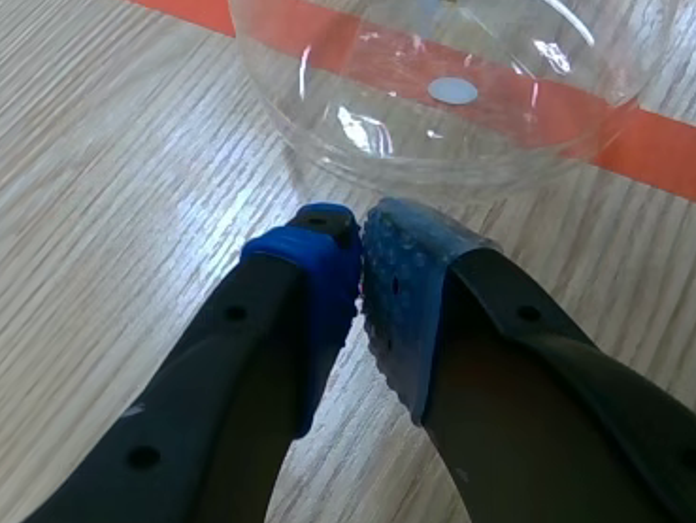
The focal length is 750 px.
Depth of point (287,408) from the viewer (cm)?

10.3 cm.

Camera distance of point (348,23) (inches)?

8.0 in.

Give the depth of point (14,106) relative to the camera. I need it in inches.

8.1 in.

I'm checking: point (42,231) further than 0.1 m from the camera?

Yes.

